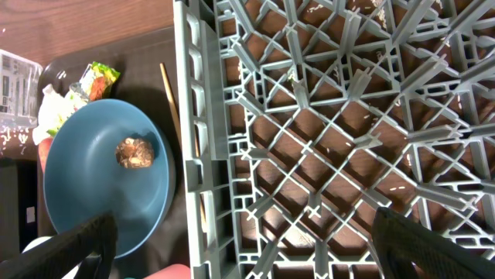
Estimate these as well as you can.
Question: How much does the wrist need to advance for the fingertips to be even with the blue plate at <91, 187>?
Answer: About 23.7 cm along the axis.

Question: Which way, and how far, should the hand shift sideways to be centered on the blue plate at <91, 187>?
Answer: Estimate: 23.2 cm left.

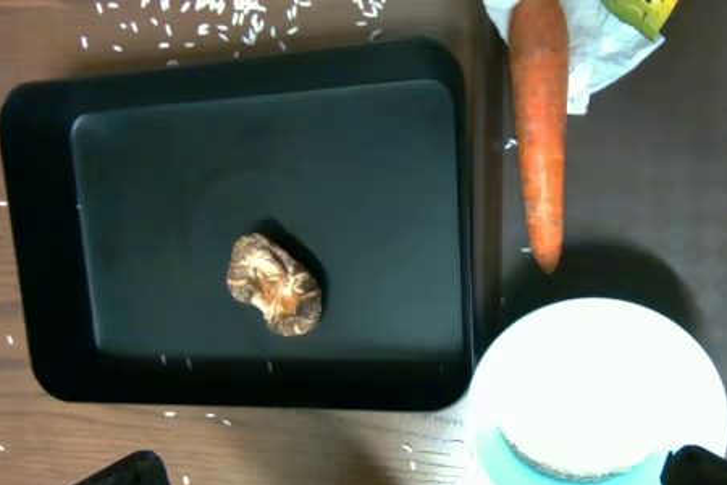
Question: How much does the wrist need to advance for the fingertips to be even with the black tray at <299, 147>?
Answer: About 24.0 cm along the axis.

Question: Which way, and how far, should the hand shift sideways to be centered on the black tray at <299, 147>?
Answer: Estimate: 6.8 cm left.

